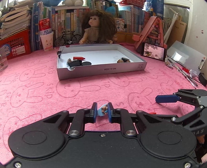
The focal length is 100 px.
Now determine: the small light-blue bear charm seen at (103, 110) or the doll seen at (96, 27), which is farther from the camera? the doll
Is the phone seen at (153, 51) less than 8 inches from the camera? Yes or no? no
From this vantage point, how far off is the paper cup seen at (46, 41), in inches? 16.0 inches
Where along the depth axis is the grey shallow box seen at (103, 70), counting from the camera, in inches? 11.0 inches
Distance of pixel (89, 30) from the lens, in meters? 0.474 meters
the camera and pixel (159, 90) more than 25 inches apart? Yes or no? no
